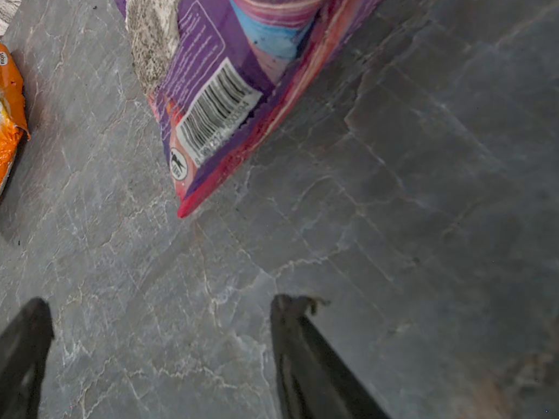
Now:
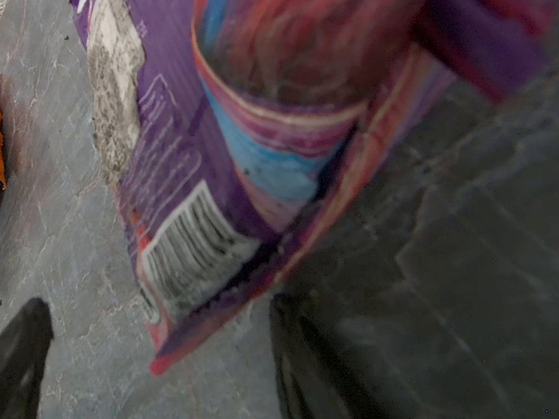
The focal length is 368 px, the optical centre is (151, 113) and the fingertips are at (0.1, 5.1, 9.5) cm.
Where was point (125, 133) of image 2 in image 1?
[164, 49]
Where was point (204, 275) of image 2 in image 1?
[224, 122]
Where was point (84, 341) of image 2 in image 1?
[106, 247]
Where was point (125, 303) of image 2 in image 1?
[145, 205]
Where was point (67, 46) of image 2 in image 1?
[95, 14]
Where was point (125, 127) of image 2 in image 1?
[165, 45]
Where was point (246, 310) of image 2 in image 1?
[246, 175]
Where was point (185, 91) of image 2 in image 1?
[216, 6]
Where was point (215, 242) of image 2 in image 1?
[233, 94]
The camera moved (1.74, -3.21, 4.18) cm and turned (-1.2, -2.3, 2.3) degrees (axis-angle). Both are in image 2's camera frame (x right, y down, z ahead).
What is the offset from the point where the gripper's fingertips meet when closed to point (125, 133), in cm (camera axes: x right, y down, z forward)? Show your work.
Match in image 1: (164, 49)
Lens distortion: small, but non-square pixels can throw off triangulation
Depth ≈ 10.4 cm
Right of the camera = (x - centre x) · depth / focal length = (125 - 151) · 10.4 / 368 = -0.7 cm
Down from the camera = (y - centre y) · depth / focal length = (133 - 113) · 10.4 / 368 = 0.6 cm
From the fingertips = (right, down, depth) - fingertips = (-0.7, 0.6, 10.4) - (0.1, 5.1, 9.5) = (-0.8, -4.5, 0.9) cm
Between the fingers? no
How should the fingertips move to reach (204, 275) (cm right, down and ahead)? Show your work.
Match in image 1: (224, 122)
Lens distortion: small
Without the rotation = (224, 122) rotated by (1.2, 2.3, -2.3) degrees = (240, 111)
Disparity in y = 111 - 275 = -164 px
Pixels from centre = 111 - 113 = -2 px
Depth = (focal length · move down - pixels from centre · move ahead) / disparity = (368 · (-3.21) - (-2) · 4.18) / (-164) = (-1181.28 - (-8.36)) / (-164) = -1172.92 / (-164) = 7.2 cm
Right of the camera ≈ 1.0 cm
Down from the camera ≈ 2.9 cm
From the fingertips = (right, down, depth) - fingertips = (1.0, 2.9, 7.2) - (0.1, 5.1, 9.5) = (0.9, -2.2, -2.3) cm
Between the fingers? no
